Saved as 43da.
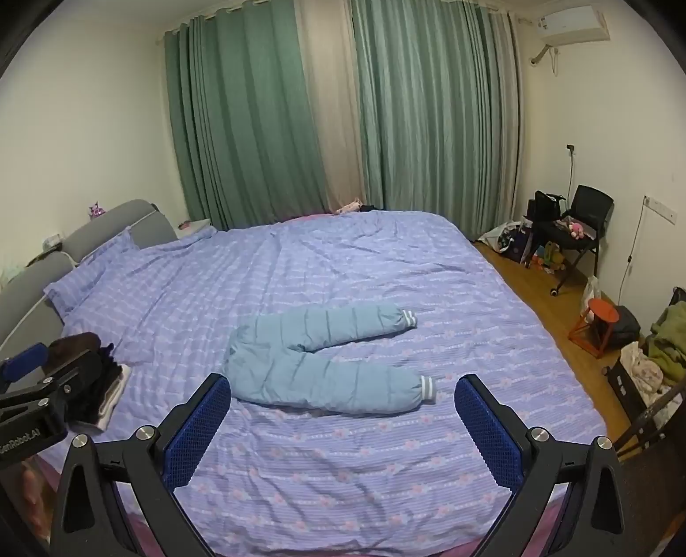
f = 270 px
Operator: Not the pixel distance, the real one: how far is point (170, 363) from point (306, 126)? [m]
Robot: About 2.08 metres apart.
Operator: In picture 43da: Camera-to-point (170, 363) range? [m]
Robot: Looks like 0.67 metres.
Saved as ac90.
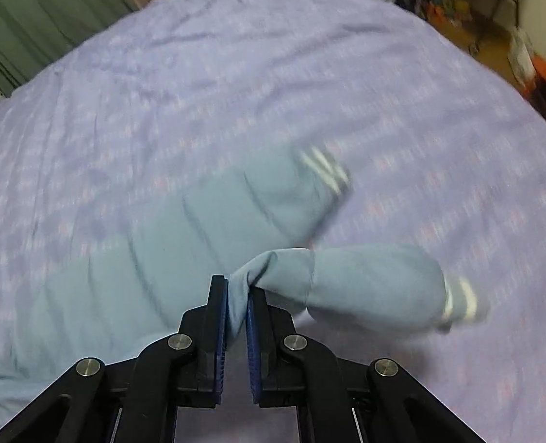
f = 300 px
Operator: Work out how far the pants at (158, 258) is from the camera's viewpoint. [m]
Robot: It's about 0.30 metres away.
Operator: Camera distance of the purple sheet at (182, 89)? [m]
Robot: 0.47 metres, roughly.
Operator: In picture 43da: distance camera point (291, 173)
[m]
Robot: Maybe 2.28 metres.
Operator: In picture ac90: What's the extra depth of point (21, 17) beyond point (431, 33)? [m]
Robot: It's 0.52 metres farther away.
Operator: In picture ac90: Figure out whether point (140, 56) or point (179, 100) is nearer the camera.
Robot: Point (179, 100) is closer.
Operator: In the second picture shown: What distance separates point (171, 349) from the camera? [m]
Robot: I'd estimate 0.07 metres.
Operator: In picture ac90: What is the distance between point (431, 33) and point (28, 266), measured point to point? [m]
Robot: Somewhere around 0.90 metres.
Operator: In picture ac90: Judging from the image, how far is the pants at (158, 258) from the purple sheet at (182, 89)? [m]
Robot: Around 0.32 metres.
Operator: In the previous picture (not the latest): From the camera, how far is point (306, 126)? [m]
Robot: The depth is 2.05 metres.
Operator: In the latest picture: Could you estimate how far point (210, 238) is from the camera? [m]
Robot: 0.30 metres or so.
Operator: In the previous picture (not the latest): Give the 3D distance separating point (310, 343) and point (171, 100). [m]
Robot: I get 2.73 metres.
